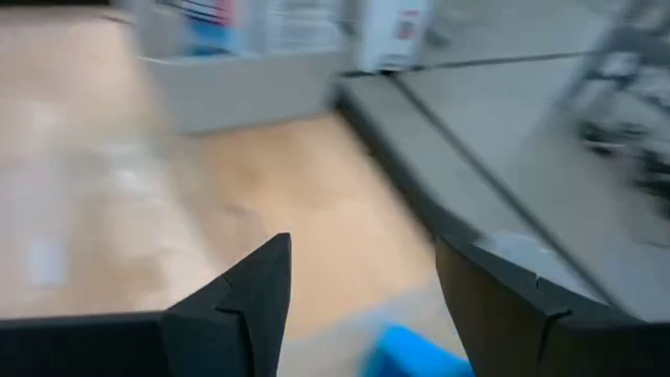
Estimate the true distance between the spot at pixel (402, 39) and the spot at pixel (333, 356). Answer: Around 216.5cm.
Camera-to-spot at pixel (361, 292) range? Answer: Around 25.3cm.
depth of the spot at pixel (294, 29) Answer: Around 30.9cm.
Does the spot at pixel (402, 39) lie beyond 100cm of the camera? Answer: Yes.
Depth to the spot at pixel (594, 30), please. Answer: Around 342.9cm.
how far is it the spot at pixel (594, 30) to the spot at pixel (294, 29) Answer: Around 437.0cm.
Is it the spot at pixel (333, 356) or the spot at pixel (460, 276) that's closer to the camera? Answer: The spot at pixel (460, 276).
